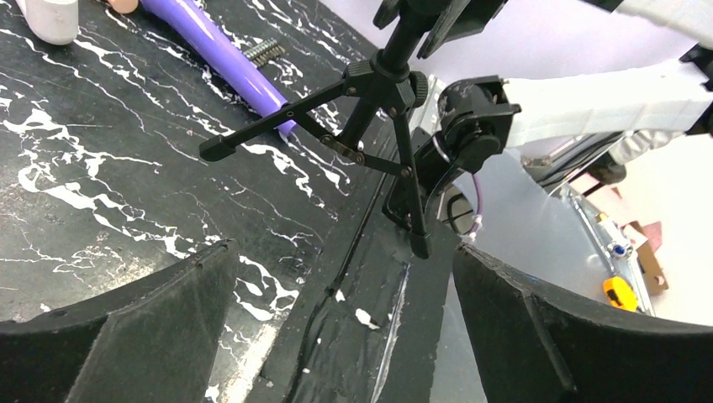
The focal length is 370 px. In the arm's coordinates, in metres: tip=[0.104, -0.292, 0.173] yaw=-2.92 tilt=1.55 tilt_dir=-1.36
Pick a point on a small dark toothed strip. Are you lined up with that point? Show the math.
Small dark toothed strip: at (266, 50)
Going straight down, the gripper lands at: (230, 350)
Gap right in the picture ≈ -0.033 m, ignoring height (the point only appears right of the landing spot because of the viewpoint)
Gap up in the picture ≈ 0.357 m
Picture right, in the arm's axes = (cos(yaw), sin(yaw)) = (cos(-2.92), sin(-2.92)) = (-0.976, -0.220)
Picture up, in the arm's axes = (-sin(yaw), cos(yaw)) = (0.220, -0.976)
Move = gap right · picture right + gap up · picture up = -0.033 · (-0.976, -0.220) + 0.357 · (0.220, -0.976) = (0.111, -0.341) m
Target = tip + move = (0.104, -0.292) + (0.111, -0.341) = (0.215, -0.633) m
Length of the move = √(0.111² + (-0.341)²) = 0.359 m
Lined up (within 0.02 m)? 0.359 ≥ 0.02, so no
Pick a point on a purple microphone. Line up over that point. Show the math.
Purple microphone: at (239, 65)
Going straight down, the gripper lands at: (230, 350)
Gap right in the picture ≈ -0.058 m, ignoring height (the point only appears right of the landing spot because of the viewpoint)
Gap up in the picture ≈ 0.271 m
Picture right, in the arm's axes = (cos(yaw), sin(yaw)) = (cos(-2.92), sin(-2.92)) = (-0.976, -0.220)
Picture up, in the arm's axes = (-sin(yaw), cos(yaw)) = (0.220, -0.976)
Move = gap right · picture right + gap up · picture up = -0.058 · (-0.976, -0.220) + 0.271 · (0.220, -0.976) = (0.116, -0.252) m
Target = tip + move = (0.104, -0.292) + (0.116, -0.252) = (0.220, -0.544) m
Length of the move = √(0.116² + (-0.252)²) = 0.277 m
Already lined up (within 0.02 m)? 0.277 ≥ 0.02, so no
